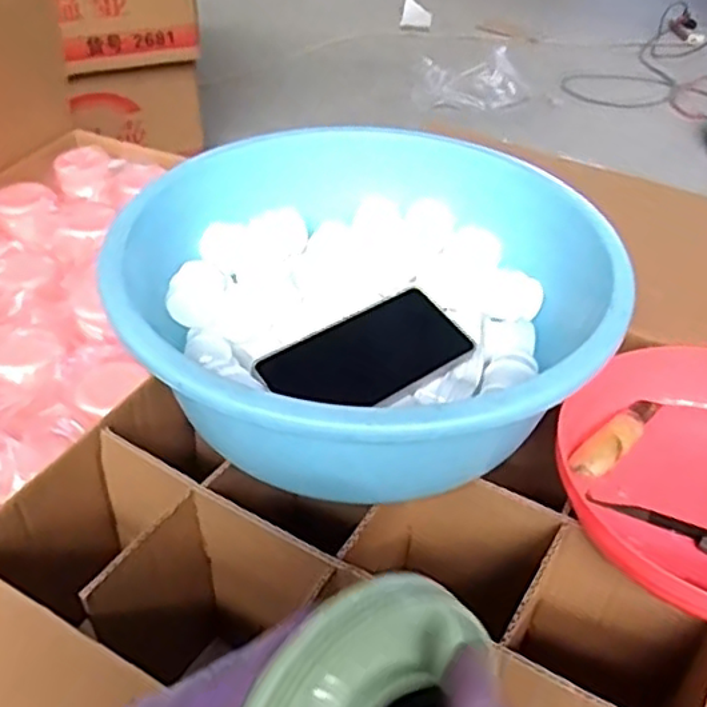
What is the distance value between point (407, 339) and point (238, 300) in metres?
0.135

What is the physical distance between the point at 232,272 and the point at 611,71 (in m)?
1.845

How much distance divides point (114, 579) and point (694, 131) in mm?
1858

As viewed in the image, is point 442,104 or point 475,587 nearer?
point 475,587

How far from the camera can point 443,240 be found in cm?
67.3

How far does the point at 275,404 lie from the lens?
1.353 feet

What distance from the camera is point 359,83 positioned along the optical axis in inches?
76.26

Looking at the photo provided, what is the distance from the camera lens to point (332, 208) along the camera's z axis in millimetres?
681

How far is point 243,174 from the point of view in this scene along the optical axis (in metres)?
0.637

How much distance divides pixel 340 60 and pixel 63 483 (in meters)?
1.653

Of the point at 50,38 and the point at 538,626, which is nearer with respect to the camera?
the point at 538,626

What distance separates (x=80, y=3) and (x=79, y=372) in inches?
29.36

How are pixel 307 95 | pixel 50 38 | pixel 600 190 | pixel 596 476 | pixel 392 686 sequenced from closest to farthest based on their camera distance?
1. pixel 392 686
2. pixel 596 476
3. pixel 600 190
4. pixel 50 38
5. pixel 307 95

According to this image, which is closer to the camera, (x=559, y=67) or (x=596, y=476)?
(x=596, y=476)

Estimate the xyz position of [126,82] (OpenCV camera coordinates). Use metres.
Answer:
(-0.405, -0.483, 1.346)

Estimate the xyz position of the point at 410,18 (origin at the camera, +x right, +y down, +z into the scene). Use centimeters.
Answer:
(17.1, -101.0, 227.7)

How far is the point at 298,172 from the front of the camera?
659 millimetres

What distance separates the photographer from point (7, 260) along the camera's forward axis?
35.79 inches

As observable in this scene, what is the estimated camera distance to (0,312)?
0.865 m

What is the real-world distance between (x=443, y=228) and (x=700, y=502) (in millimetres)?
307

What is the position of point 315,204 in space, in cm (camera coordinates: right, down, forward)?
(-3.4, -13.3, 67.5)

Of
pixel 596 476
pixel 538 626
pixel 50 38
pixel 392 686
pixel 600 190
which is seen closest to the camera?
pixel 392 686

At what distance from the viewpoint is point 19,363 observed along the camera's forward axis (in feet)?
2.587
